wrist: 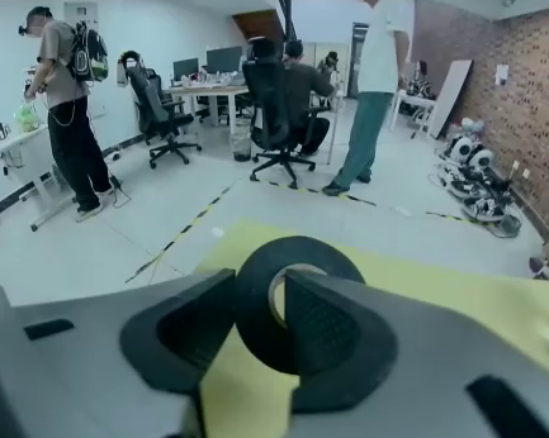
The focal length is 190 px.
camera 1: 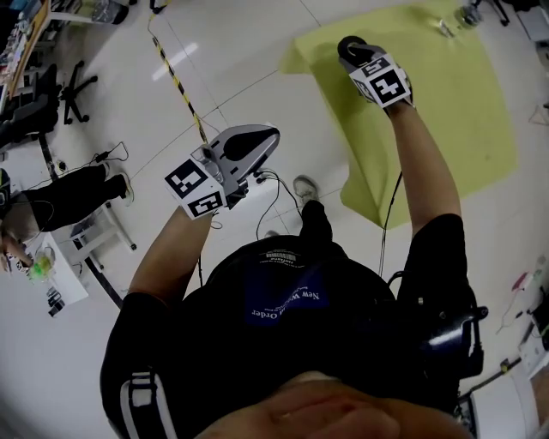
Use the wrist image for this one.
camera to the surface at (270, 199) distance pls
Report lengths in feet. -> 5.1ft
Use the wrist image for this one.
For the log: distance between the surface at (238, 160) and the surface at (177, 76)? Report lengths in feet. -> 7.6ft
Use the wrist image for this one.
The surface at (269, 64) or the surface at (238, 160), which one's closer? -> the surface at (269, 64)
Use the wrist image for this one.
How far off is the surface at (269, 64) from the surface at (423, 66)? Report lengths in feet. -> 20.7ft
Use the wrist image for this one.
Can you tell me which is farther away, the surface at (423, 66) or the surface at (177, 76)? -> the surface at (423, 66)
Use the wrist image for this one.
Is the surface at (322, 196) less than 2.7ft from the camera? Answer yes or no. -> no
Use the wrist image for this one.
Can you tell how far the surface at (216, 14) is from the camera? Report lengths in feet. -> 9.5ft
